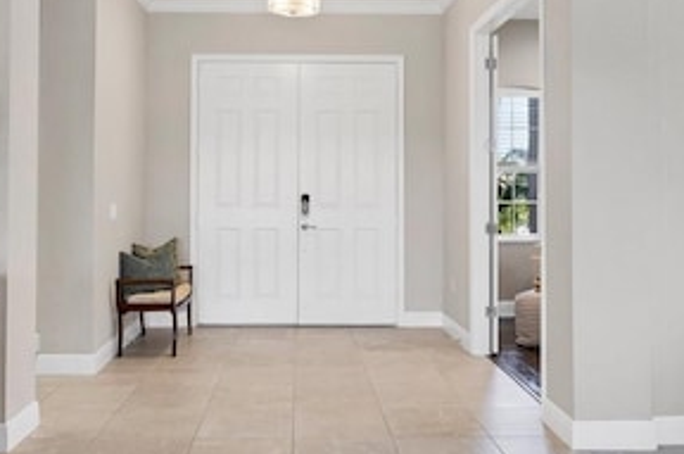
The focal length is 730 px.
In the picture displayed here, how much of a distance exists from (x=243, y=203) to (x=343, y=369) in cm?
203

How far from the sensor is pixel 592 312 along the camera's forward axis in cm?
356

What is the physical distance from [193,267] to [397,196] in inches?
75.5

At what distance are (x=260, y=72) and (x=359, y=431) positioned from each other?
3647 mm

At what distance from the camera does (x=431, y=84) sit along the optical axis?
21.2 ft

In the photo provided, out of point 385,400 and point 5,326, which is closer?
point 5,326

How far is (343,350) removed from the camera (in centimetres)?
564

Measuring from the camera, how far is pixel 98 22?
476cm

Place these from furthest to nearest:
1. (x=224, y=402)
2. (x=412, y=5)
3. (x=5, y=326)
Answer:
(x=412, y=5)
(x=224, y=402)
(x=5, y=326)

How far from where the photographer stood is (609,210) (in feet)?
11.7

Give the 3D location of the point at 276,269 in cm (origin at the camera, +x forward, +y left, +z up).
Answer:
(651, 60, -37)

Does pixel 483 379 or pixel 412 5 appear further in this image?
pixel 412 5

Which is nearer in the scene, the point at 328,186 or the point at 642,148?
the point at 642,148

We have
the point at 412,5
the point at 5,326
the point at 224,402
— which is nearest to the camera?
the point at 5,326

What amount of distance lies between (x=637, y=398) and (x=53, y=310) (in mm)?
3568

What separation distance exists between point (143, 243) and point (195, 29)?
1940mm

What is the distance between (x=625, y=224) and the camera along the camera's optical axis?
358cm

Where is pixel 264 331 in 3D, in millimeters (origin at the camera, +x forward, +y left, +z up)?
(6302, 678, -891)

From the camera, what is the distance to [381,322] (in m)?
6.59

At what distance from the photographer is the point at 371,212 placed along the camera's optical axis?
21.4 feet

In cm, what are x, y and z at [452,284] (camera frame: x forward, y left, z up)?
(624, -92, -47)

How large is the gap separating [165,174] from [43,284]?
182cm

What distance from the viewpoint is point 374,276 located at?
6.57m
